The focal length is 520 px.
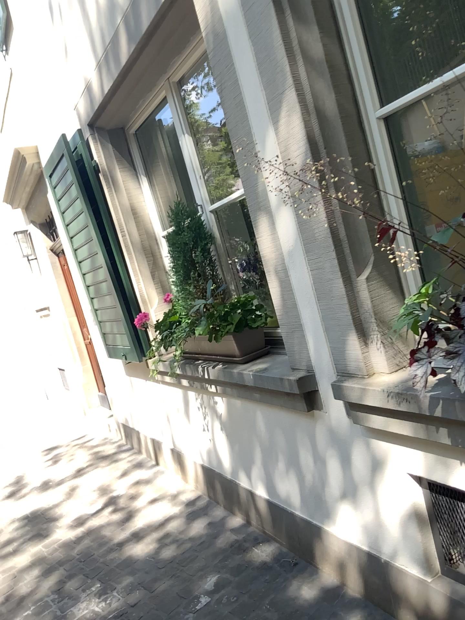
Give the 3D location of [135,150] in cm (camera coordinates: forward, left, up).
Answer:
(324, 61, 99)

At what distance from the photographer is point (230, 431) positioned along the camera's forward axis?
103 inches

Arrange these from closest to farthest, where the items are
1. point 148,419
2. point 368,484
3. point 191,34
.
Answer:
1. point 368,484
2. point 191,34
3. point 148,419

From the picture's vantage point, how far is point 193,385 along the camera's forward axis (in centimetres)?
276

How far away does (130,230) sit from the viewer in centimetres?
328

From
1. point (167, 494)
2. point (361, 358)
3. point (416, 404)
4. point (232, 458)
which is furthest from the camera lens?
point (167, 494)

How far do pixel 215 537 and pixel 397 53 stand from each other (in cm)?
234

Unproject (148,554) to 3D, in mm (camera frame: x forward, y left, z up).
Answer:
(2705, 448, -1289)

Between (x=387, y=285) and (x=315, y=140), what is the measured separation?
19.5 inches

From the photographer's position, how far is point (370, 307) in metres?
1.59

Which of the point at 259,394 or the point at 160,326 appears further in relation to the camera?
the point at 160,326

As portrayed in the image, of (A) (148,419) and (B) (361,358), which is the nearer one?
(B) (361,358)

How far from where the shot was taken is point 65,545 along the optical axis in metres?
3.11

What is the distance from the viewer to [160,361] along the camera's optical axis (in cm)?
266

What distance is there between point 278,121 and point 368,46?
36 cm

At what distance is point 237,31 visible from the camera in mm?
1687

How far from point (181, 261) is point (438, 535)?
5.38 ft

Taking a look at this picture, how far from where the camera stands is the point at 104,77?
276 centimetres

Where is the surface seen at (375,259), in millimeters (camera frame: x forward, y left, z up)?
(1590, -437, 151)

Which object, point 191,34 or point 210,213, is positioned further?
point 210,213

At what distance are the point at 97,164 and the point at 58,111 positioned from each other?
0.72m

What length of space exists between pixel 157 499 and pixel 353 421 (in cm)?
202

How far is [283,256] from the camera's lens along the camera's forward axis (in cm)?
183
